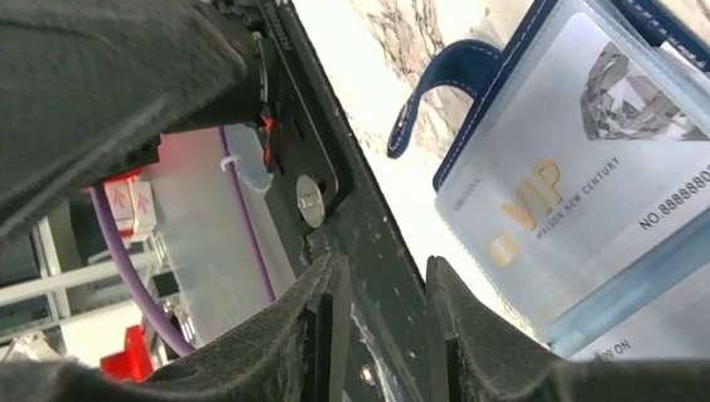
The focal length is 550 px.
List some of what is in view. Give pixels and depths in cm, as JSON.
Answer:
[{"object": "silvery VIP credit card", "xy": [587, 168], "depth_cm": 13.9}]

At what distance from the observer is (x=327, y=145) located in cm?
27.8

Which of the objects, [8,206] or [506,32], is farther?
[506,32]

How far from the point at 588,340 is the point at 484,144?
6.6 cm

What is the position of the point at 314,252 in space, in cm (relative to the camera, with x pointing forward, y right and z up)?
(32.6, -2.3, -3.0)

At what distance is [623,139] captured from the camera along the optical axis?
12.9 cm

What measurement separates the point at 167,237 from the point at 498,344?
2.221 feet

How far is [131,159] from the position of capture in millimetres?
279

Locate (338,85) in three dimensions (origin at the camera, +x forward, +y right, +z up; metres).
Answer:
(0.266, -0.007, 0.056)

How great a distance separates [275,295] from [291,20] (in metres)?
0.200

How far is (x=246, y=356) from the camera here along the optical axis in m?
0.081

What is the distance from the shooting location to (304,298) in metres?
0.108

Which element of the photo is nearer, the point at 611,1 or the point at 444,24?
the point at 611,1

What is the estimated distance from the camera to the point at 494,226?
0.569ft

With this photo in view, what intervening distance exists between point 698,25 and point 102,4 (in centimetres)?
12.2

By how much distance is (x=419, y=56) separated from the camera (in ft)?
0.682

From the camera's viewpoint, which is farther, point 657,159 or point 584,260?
point 584,260

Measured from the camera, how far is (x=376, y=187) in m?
0.263
